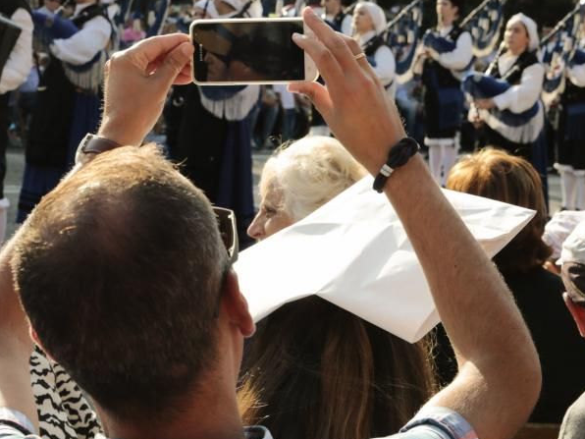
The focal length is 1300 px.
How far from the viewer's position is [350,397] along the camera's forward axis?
6.08 ft

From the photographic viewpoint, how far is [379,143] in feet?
4.67

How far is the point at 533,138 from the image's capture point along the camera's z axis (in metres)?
9.92

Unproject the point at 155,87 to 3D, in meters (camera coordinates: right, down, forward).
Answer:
(-0.18, -0.17, 1.66)

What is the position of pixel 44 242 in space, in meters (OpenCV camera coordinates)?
(-0.23, 0.02, 1.20)

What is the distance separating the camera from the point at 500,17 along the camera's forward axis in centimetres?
1219

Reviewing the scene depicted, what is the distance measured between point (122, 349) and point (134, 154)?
7.9 inches

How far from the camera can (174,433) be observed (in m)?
1.22

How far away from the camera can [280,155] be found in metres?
3.11

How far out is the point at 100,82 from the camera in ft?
25.6

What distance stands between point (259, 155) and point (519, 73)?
6191mm

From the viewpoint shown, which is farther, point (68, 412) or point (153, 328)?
point (68, 412)

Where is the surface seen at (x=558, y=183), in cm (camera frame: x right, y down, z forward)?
(303, -41, 1487)

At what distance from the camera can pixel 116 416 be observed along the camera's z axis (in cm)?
123

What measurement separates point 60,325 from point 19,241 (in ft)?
0.36

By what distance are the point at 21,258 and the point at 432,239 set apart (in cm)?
44

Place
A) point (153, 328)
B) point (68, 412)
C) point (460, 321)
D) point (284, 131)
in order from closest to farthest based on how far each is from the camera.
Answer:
1. point (153, 328)
2. point (460, 321)
3. point (68, 412)
4. point (284, 131)

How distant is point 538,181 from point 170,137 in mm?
5409

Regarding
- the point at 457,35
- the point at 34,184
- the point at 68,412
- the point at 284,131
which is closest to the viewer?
the point at 68,412

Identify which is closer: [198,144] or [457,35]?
[198,144]

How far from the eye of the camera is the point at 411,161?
55.7 inches

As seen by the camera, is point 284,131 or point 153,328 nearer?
point 153,328

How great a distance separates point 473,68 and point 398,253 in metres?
12.2
